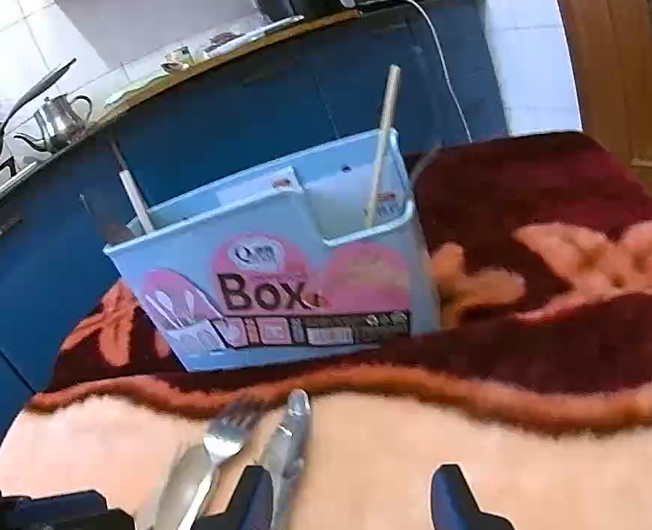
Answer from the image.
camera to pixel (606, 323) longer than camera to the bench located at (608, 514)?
yes
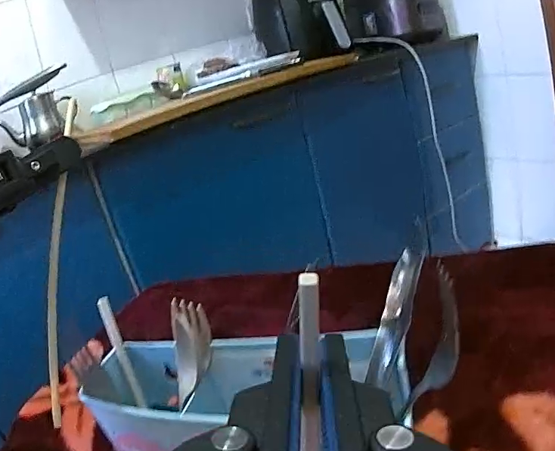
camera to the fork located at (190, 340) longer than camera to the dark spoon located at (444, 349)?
yes
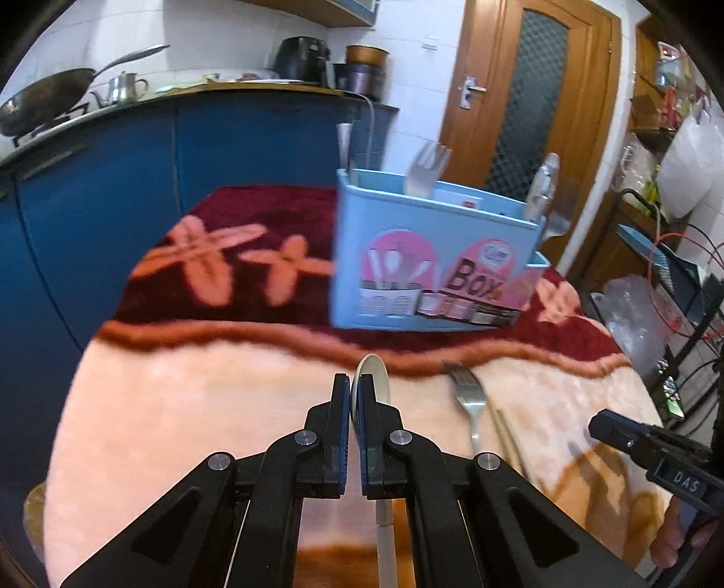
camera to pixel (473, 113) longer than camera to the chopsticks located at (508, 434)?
yes
